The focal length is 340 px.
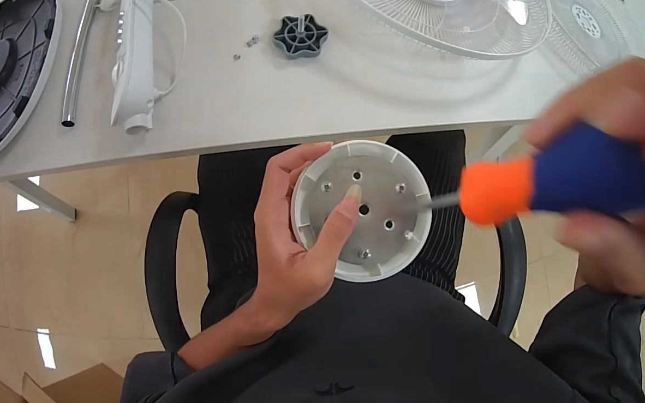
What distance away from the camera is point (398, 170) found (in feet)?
0.827

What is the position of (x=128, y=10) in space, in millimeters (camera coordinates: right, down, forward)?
(-278, -258, 356)

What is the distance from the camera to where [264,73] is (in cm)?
42.6

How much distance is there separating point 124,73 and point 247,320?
1.066 feet

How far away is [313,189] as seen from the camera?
25.0 cm

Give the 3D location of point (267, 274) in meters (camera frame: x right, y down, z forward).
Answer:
(-0.042, 0.055, 0.247)

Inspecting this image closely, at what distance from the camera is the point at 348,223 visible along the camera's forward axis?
0.238 meters

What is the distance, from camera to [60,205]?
1.068m

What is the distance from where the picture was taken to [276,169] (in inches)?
9.47

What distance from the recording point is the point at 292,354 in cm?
30.3

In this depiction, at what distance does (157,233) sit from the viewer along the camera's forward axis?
0.478m

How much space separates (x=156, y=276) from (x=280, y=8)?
453 millimetres

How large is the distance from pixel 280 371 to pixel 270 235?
141 mm

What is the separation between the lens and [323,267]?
22.4 cm

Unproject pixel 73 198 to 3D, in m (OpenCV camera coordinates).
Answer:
(-1.006, 0.019, 1.084)
